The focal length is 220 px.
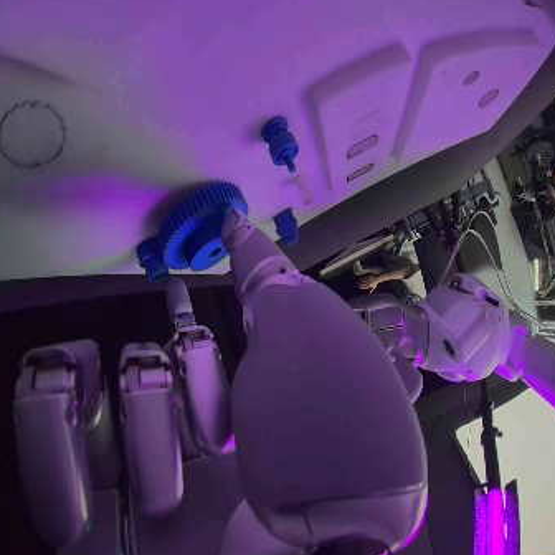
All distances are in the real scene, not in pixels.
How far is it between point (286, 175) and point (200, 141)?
75 mm

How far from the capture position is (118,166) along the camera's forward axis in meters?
0.07

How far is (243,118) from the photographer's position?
9.0 centimetres

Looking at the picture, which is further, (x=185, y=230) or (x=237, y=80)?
(x=185, y=230)

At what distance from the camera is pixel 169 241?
0.12 meters

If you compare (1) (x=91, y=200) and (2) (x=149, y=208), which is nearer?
(1) (x=91, y=200)

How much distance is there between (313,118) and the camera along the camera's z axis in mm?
106

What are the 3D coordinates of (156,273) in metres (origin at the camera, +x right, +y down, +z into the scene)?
(-0.080, -0.004, 0.134)

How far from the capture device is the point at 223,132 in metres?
0.09

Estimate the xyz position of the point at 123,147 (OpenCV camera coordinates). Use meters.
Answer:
(-0.056, -0.043, 0.068)

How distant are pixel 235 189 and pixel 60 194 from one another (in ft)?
0.30

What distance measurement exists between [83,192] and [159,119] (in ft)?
0.14

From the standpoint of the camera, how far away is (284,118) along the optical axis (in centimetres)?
10.1

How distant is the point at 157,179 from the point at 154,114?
0.108 feet

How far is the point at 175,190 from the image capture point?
0.11 meters

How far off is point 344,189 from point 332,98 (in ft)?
0.37

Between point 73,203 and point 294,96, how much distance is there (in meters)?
0.10

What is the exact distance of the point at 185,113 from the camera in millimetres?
73

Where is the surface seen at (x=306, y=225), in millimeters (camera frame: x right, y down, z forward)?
(37, -53, 283)

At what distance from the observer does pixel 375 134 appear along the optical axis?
5.18 inches

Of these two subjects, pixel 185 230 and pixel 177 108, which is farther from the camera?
pixel 185 230
